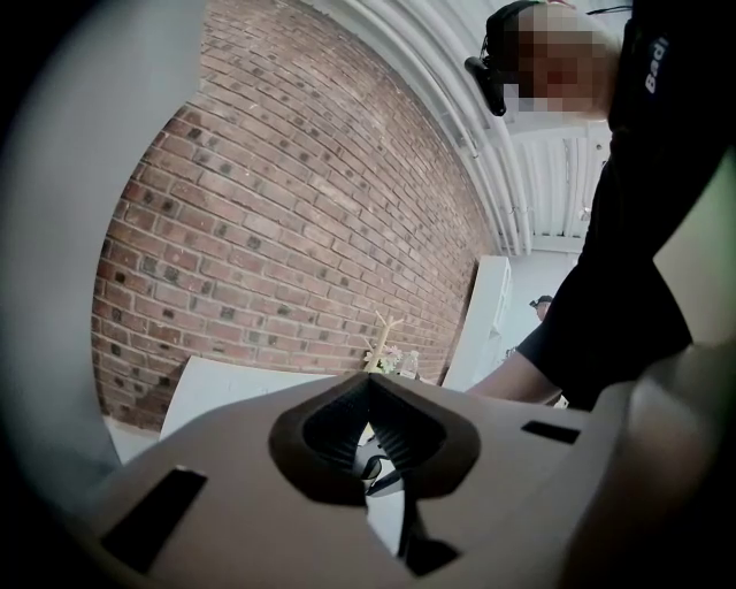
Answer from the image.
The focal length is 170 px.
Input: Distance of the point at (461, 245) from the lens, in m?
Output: around 1.377 m
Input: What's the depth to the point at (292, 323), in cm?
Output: around 59.4 cm
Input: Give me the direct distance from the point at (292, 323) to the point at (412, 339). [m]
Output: around 0.776 m
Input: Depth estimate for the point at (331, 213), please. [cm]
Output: around 62.3 cm
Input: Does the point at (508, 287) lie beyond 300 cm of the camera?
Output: no
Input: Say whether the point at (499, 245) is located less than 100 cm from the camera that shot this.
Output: no
